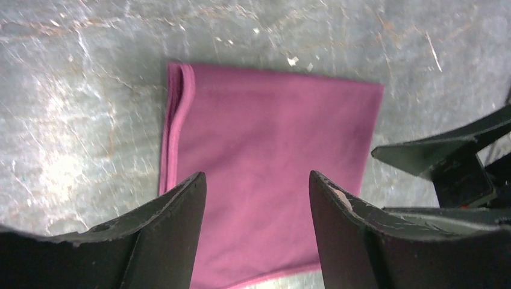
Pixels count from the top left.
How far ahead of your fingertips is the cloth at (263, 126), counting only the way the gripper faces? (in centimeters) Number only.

9.6

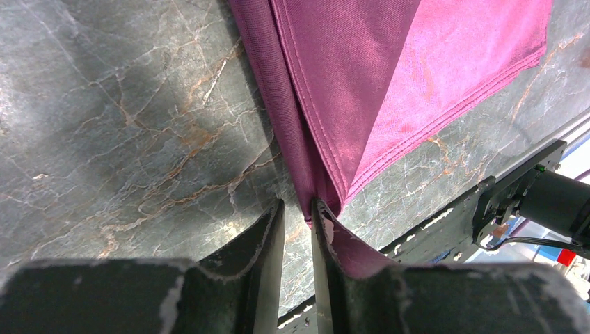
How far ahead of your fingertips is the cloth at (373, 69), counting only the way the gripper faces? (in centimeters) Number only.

5.0

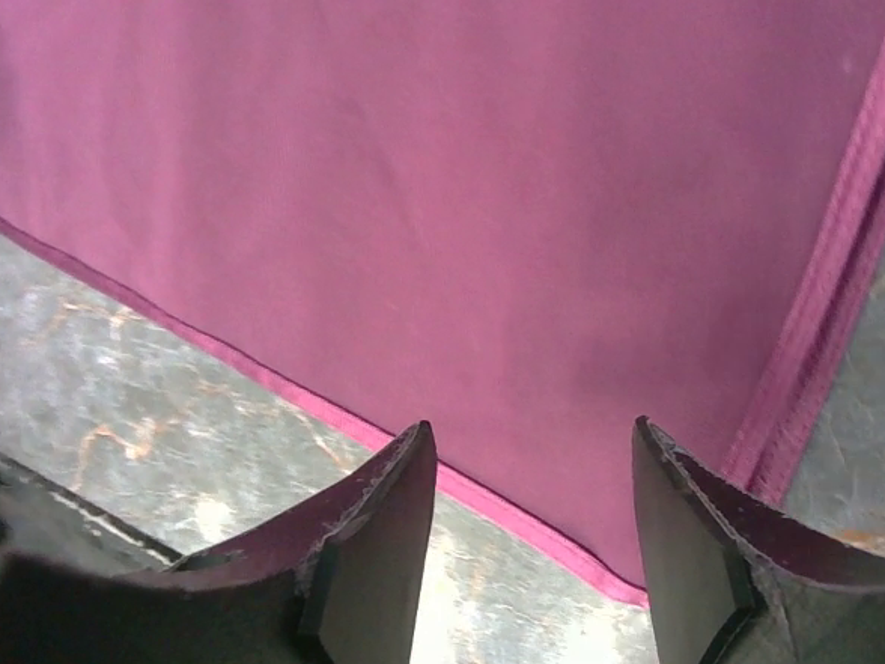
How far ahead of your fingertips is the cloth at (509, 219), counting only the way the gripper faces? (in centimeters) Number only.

6.3

